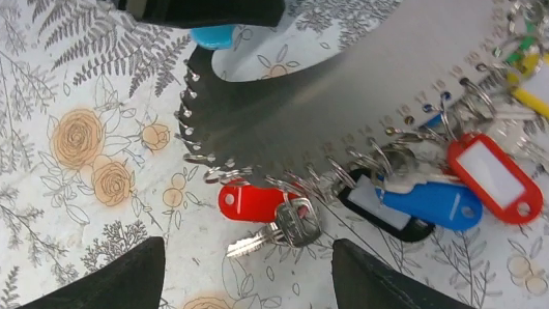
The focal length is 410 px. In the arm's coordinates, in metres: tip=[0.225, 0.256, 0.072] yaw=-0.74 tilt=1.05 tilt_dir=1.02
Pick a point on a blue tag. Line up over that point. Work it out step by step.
Blue tag: at (446, 204)
Spot straight below the gripper: (288, 252)
Error right in the picture ≈ 0.075 m
Error up in the picture ≈ 0.020 m
Picture right, in the arm's axes = (cos(yaw), sin(yaw)) = (cos(-0.74), sin(-0.74)) = (0.738, -0.674)
Picture up, in the arm's axes = (-sin(yaw), cos(yaw)) = (0.674, 0.738)
Move = error right * picture right + error up * picture up = 0.075 * (0.738, -0.674) + 0.020 * (0.674, 0.738) = (0.069, -0.036) m
New position = tip + move = (0.225, 0.256) + (0.069, -0.036) = (0.294, 0.220) m
Distance to move = sqrt(0.069^2 + (-0.036)^2) = 0.078 m
Lined up before moving (within 0.02 m)? 0.078 >= 0.02, so no
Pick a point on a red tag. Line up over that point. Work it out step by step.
Red tag: at (477, 160)
Spot straight below the gripper: (288, 252)
Error right in the picture ≈ 0.090 m
Error up in the picture ≈ 0.040 m
Picture right, in the arm's axes = (cos(yaw), sin(yaw)) = (cos(-0.74), sin(-0.74)) = (0.738, -0.674)
Picture up, in the arm's axes = (-sin(yaw), cos(yaw)) = (0.674, 0.738)
Move = error right * picture right + error up * picture up = 0.090 * (0.738, -0.674) + 0.040 * (0.674, 0.738) = (0.093, -0.031) m
New position = tip + move = (0.225, 0.256) + (0.093, -0.031) = (0.318, 0.225) m
Distance to move = sqrt(0.093^2 + (-0.031)^2) = 0.098 m
Lined up before moving (within 0.02 m)? 0.098 >= 0.02, so no
